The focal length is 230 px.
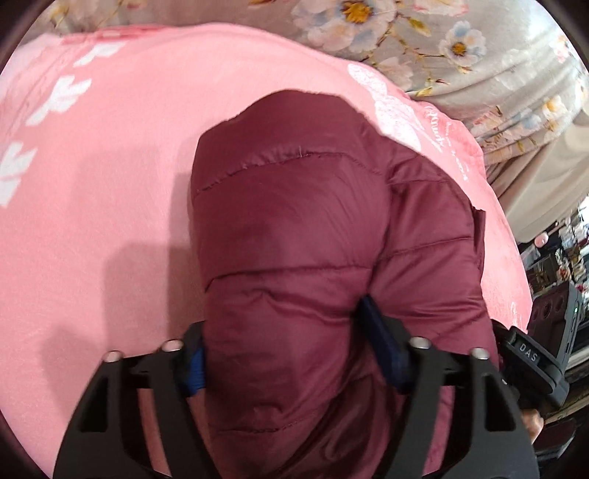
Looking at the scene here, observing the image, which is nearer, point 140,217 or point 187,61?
point 140,217

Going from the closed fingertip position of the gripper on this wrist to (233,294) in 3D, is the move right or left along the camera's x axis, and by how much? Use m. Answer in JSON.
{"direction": "left", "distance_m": 0.023}

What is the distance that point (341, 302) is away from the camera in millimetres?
98

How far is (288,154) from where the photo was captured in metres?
0.098

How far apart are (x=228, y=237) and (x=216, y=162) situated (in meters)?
0.043

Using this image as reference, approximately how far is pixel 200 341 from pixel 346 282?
0.224 ft

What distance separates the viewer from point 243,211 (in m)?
0.093

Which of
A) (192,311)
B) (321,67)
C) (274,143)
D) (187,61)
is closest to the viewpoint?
(274,143)

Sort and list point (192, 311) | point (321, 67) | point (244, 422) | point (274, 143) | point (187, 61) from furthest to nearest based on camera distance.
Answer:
point (321, 67), point (187, 61), point (192, 311), point (274, 143), point (244, 422)

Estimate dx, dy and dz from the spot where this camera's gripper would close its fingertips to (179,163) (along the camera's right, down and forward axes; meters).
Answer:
(-0.099, -0.100, 0.039)

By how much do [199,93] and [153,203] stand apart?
0.566ft

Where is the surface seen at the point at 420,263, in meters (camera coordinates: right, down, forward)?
(0.066, 0.013, 0.105)

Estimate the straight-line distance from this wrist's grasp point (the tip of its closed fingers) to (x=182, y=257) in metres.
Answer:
0.076

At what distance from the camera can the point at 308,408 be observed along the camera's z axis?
0.253 feet

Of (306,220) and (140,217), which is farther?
(140,217)

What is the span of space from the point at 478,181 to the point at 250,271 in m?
0.710

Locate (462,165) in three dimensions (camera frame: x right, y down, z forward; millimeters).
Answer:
(449, -195, 457)

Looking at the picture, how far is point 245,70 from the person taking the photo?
0.261m

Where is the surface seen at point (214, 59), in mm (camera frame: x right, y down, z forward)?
(-122, -273, 249)

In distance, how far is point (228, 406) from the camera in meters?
0.073

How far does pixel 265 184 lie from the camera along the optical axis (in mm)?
95

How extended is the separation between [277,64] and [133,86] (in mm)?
225

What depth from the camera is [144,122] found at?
177 mm

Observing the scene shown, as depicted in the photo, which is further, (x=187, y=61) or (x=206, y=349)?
(x=187, y=61)

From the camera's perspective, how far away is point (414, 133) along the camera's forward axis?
376mm

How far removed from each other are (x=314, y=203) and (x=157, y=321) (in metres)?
0.110

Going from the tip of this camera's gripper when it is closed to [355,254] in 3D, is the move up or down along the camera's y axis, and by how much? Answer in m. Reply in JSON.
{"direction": "up", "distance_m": 0.028}
